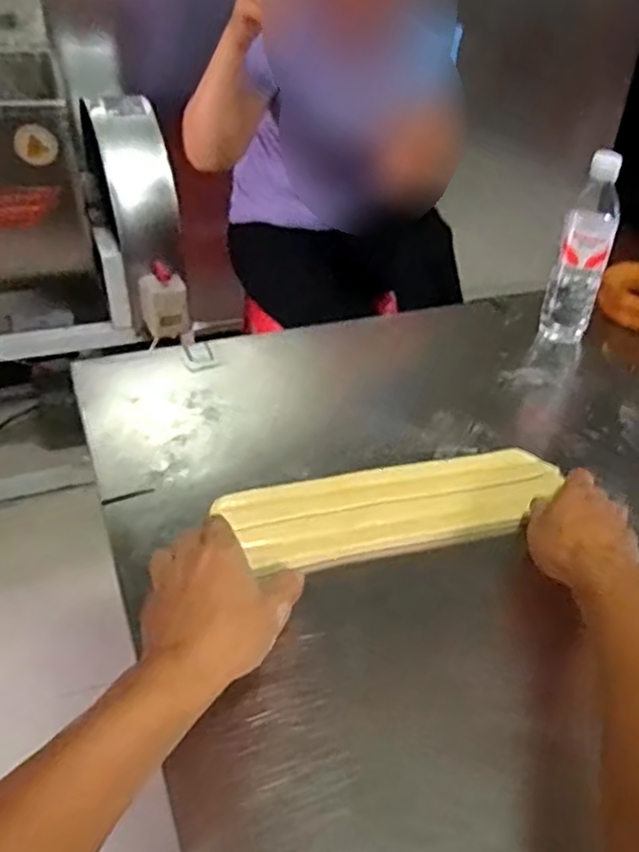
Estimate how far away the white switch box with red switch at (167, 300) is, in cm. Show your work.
Opposite edges: (158, 260), (168, 338)
Real size ≈ 16.3 cm
Size in pixels = √((168 − 158)² + (338 − 260)²) = 79 px
Focal length ≈ 690 px
Distance from the camera = focal length × real size ÷ size in pixels = 690 × 16.3 ÷ 79 = 142.4 cm
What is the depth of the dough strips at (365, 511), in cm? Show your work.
Opposite edges: (236, 535), (564, 479)
Real size ≈ 30.6 cm
Size in pixels = √((564 − 236)² + (535 − 479)²) = 333 px
Distance from the camera = focal length × real size ÷ size in pixels = 690 × 30.6 ÷ 333 = 63.4 cm
